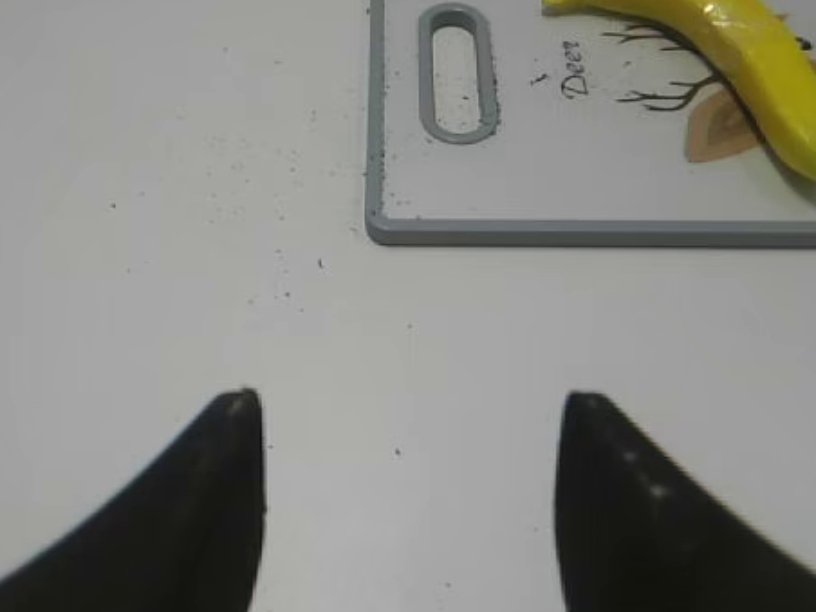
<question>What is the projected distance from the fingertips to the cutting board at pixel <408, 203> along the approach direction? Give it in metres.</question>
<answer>approximately 0.304 m</answer>
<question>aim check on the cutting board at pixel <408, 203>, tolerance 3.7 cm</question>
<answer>no</answer>
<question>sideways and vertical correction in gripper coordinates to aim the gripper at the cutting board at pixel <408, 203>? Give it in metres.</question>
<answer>0.003 m to the right, then 0.068 m down</answer>
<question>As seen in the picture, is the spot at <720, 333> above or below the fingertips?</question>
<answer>above</answer>
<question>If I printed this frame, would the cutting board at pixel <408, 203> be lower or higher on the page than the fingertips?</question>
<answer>higher</answer>
